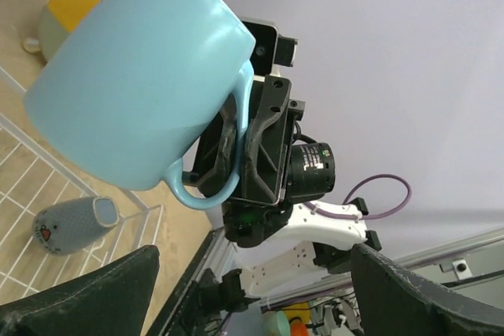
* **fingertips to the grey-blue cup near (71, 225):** 13.6 inches
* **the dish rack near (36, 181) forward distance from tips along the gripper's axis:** 9.3 inches
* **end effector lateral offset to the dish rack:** left 12.4 inches
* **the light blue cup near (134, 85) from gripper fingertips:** 3.6 inches
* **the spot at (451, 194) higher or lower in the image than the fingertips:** higher
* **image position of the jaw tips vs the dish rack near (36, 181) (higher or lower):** lower
